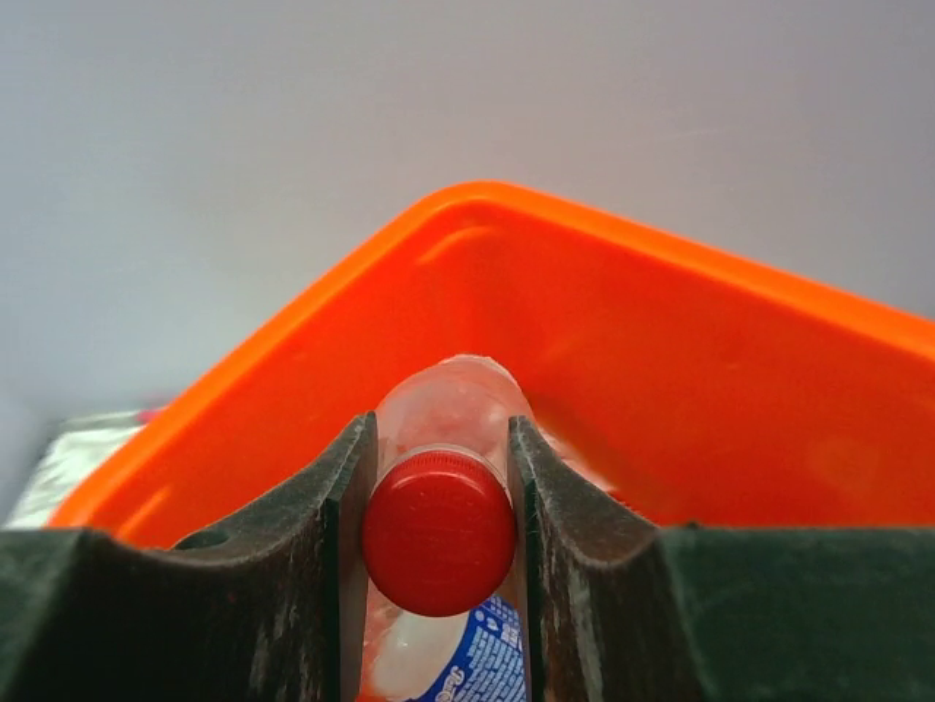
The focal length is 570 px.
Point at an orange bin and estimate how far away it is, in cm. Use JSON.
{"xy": [735, 391], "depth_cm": 28.9}
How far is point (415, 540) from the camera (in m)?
0.114
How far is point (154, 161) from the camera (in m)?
0.507
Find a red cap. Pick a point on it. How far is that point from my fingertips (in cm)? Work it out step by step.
Where the fingertips would meet: pixel (449, 430), depth ≈ 14.9 cm
Red cap: pixel (440, 527), depth ≈ 11.4 cm
Forward = object depth - fingertip depth = 11.4 - 14.9 = -3.5 cm
Right of the fingertips ≈ 0.0 cm
Down from the fingertips ≈ 1.5 cm
Distance = √(forward² + right² + down²) = √((-3.5)² + 0.0² + 1.5²) = 3.8 cm
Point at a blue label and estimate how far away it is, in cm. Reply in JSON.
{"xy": [485, 672], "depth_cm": 19.9}
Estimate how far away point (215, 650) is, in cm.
5.6
